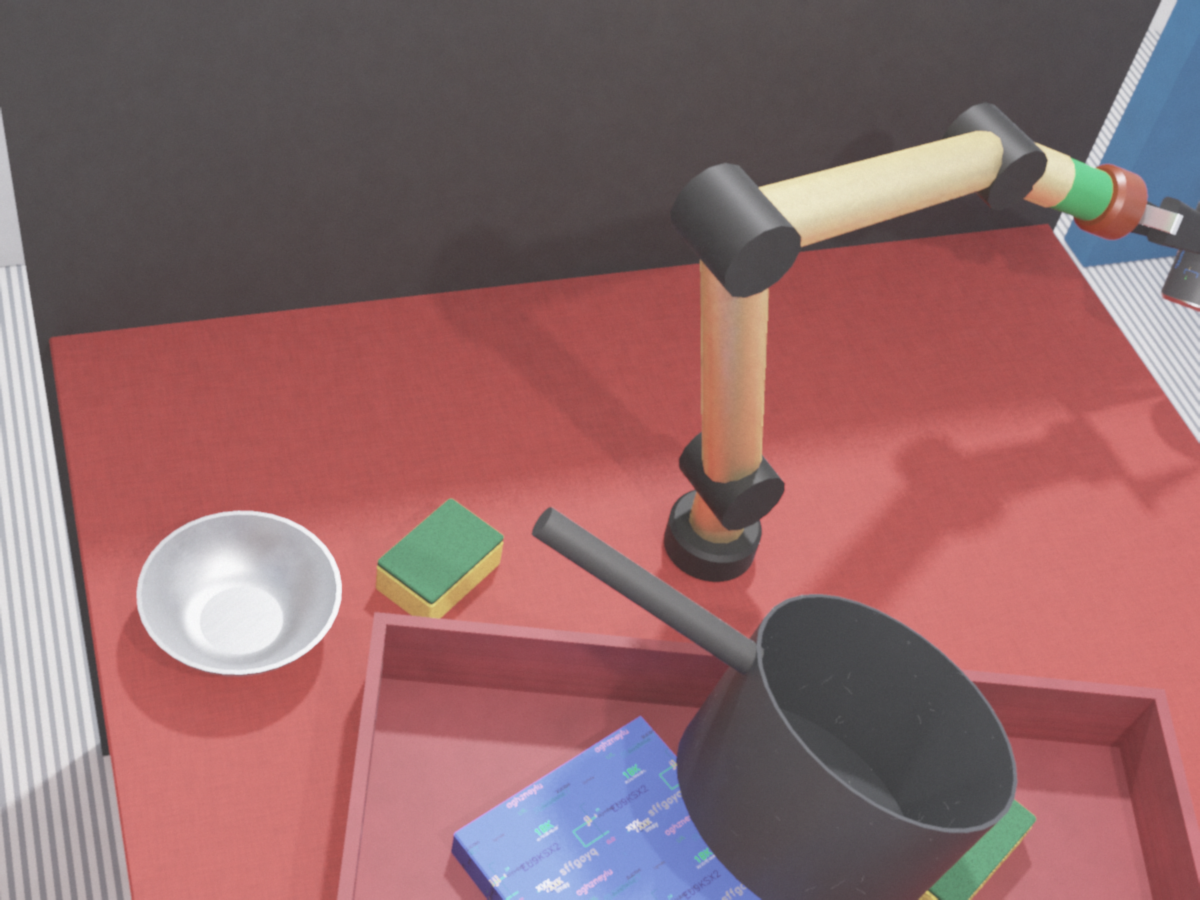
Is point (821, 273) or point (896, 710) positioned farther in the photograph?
point (821, 273)

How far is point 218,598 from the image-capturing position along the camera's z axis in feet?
4.168

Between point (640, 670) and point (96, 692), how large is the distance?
0.859 m

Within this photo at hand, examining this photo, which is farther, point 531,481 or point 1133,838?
point 531,481

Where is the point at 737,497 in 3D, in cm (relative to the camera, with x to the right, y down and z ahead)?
(10.6, 3.7, 126.9)

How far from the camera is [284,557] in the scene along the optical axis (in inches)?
50.60

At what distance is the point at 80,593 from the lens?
67.05 inches

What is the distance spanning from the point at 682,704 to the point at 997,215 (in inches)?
27.54

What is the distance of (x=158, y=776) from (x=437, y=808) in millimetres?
199

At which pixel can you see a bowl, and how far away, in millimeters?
[239, 593], 1276 millimeters

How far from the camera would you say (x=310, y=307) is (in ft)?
4.896

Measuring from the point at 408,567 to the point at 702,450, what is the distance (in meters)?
0.245

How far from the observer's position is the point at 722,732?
1.075 meters

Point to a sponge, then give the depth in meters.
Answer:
[439, 561], 1.283 meters

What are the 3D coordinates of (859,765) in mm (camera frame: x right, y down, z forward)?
(191, 232, 1213)

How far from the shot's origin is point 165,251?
139.1 centimetres

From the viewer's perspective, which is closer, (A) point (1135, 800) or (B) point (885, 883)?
(B) point (885, 883)

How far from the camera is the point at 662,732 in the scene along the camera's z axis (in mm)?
1251

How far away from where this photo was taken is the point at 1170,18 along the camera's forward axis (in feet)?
8.204
